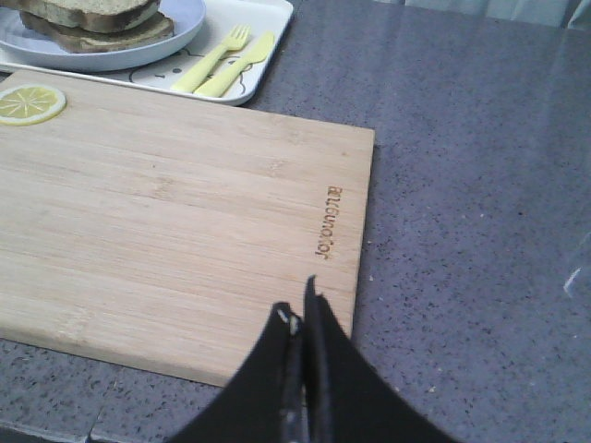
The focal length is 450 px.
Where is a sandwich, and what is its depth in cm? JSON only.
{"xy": [80, 25], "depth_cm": 43.7}
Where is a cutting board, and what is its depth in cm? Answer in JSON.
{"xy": [162, 216], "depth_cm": 30.0}
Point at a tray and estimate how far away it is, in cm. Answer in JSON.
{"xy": [228, 16], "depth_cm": 58.0}
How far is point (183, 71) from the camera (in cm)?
46.8
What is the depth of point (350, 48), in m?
0.547
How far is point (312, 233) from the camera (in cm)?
30.0
